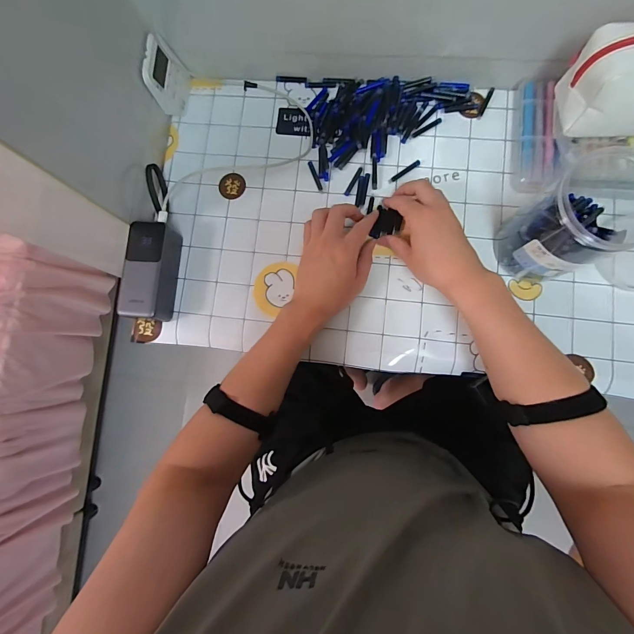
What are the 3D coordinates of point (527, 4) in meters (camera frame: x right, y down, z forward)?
(0.261, -0.388, 0.431)

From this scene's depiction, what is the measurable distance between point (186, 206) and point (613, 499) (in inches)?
23.34

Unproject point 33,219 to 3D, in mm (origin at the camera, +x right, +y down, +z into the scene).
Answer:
(-679, -235, 832)

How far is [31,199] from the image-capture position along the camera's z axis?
2.668 feet

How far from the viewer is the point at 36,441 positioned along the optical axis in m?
0.851

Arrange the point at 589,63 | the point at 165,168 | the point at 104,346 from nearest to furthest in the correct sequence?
the point at 589,63, the point at 165,168, the point at 104,346

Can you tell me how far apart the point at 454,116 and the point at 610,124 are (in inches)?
7.30

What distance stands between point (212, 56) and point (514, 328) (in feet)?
1.828

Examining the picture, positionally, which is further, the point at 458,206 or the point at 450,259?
the point at 458,206

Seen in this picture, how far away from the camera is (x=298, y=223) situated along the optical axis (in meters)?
0.501

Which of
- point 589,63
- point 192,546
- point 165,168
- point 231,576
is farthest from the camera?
point 165,168

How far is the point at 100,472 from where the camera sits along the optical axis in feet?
4.140

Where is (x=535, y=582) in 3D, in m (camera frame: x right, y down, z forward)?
(0.151, 0.183, 0.239)

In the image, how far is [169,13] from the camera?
46.4 centimetres

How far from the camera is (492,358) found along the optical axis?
37.1 cm

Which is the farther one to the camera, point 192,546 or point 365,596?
point 192,546

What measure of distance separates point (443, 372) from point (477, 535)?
0.704 ft

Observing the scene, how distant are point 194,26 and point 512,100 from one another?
462 mm

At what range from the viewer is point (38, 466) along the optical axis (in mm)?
867

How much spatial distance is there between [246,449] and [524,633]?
0.920ft

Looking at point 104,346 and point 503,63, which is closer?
point 503,63

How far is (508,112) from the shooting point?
0.500 m

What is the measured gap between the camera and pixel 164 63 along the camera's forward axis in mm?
489
